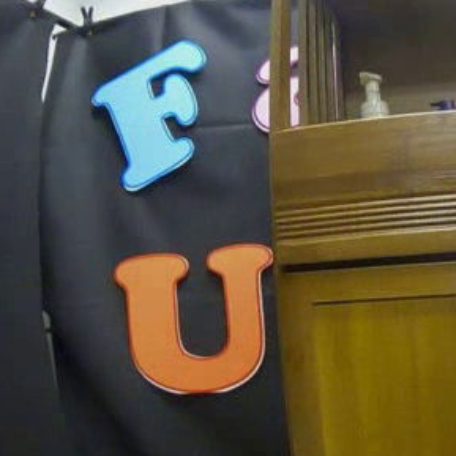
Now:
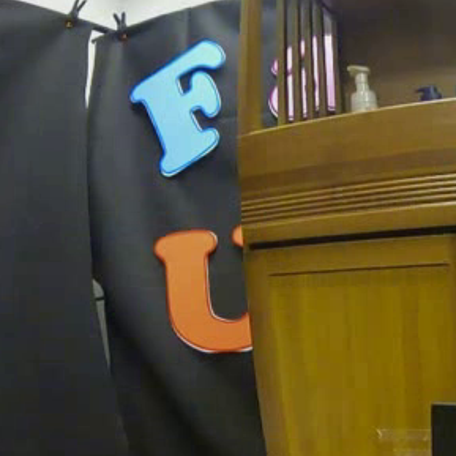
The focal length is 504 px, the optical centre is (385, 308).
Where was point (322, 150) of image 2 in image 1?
[381, 155]
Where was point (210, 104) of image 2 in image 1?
[185, 112]
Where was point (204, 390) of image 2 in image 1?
[172, 436]
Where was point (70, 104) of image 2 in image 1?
[24, 104]
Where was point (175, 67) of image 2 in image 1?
[147, 68]
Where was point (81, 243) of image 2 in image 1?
[31, 264]
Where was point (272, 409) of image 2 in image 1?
out of view
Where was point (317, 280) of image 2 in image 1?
[377, 308]
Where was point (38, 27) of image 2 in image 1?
[2, 13]
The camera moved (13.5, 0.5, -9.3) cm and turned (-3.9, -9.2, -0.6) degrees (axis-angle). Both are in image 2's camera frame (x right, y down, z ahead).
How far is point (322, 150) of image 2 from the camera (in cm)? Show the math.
In image 1: (381, 155)
Lens distortion: too large to triangulate
Depth ≈ 51.1 cm
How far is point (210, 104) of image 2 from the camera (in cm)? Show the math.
In image 1: (185, 112)
Lens distortion: too large to triangulate
Depth ≈ 96.3 cm
